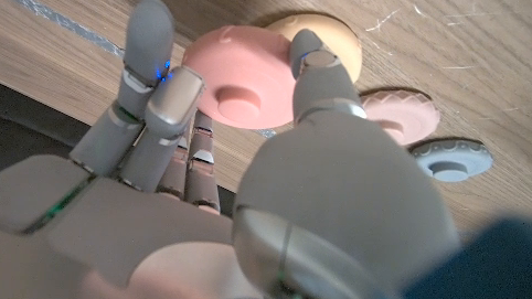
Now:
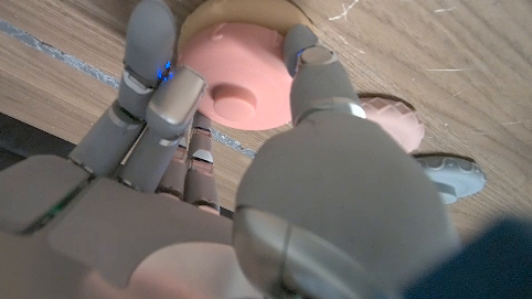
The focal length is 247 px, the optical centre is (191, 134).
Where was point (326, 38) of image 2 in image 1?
[362, 43]
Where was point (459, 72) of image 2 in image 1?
[467, 69]
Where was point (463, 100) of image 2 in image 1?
[470, 91]
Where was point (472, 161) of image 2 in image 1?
[481, 143]
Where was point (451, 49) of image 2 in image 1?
[460, 51]
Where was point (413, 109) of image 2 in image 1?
[430, 99]
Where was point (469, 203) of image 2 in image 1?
[479, 183]
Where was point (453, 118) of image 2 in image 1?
[463, 106]
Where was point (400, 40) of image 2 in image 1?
[420, 45]
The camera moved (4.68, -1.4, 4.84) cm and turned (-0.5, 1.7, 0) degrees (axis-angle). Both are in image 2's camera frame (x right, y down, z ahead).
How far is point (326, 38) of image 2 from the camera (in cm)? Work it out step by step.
Match in image 1: (362, 43)
Lens distortion: small, but non-square pixels can throw off triangulation
Depth by eye ≈ 14.2 cm
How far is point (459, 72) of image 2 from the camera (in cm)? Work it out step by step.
Match in image 1: (467, 69)
Lens distortion: small
Corrected for the turn = (467, 69) rotated by (0.5, -1.7, 0) degrees = (452, 69)
Shift in x = 452 − 459 = -7 px, too small to triangulate
Depth by eye ≈ 13.8 cm
